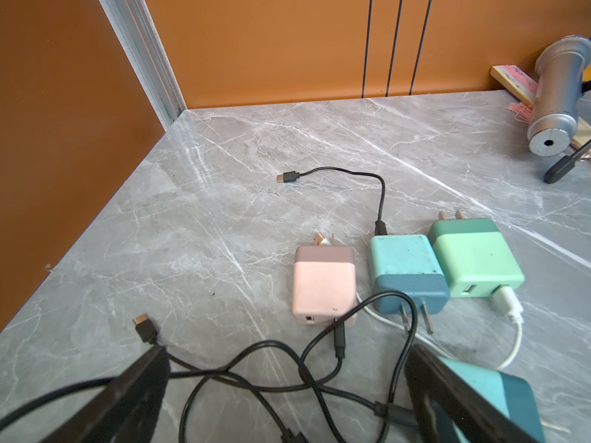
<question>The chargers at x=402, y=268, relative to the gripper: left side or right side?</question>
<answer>right</answer>
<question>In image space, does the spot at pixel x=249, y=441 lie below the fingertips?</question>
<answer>yes</answer>
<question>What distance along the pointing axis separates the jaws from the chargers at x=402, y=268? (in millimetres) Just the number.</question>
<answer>66</answer>
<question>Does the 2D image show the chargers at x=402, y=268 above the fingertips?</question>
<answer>yes</answer>
